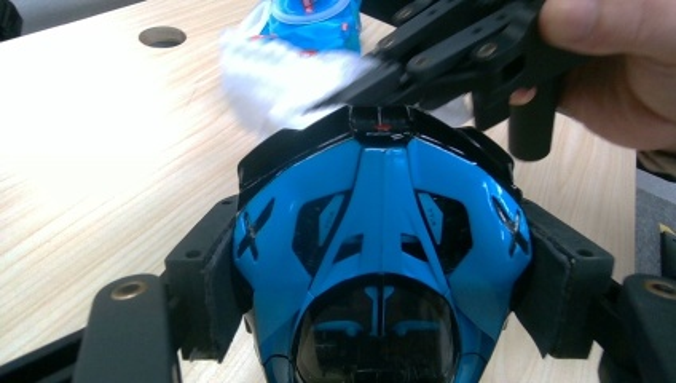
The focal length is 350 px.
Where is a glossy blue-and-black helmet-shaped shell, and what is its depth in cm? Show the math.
Position in the image: (381, 236)
Edges: (233, 244), (530, 244)
Apparent size = 530 - 233 = 297 px
True size ≈ 6.1 cm
Distance = focal length * true size / apparent size = 350 * 6.1 / 297 = 7.2 cm
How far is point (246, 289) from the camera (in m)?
0.076
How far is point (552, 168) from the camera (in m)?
0.348
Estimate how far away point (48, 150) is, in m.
0.266
